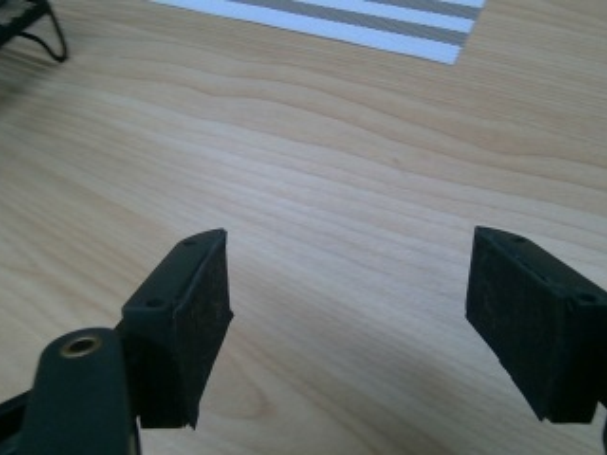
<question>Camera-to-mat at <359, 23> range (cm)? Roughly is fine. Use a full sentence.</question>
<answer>Along the camera's viewing axis, the mat at <359, 23> is 22 cm out.</answer>
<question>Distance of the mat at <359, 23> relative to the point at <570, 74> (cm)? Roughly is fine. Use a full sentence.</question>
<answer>The Euclidean distance from the point at <570, 74> to the mat at <359, 23> measures 10 cm.</answer>
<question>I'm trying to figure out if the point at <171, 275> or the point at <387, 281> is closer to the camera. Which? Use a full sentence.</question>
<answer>Of the point at <171, 275> and the point at <387, 281>, nearest the camera position is the point at <171, 275>.</answer>
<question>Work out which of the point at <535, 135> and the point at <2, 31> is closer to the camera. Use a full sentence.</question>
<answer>Between the point at <535, 135> and the point at <2, 31>, the one more in the foreground is the point at <535, 135>.</answer>
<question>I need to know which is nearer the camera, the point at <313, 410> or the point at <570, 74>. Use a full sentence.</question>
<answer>Checking the point at <313, 410> against the point at <570, 74>, the one with less depth is the point at <313, 410>.</answer>
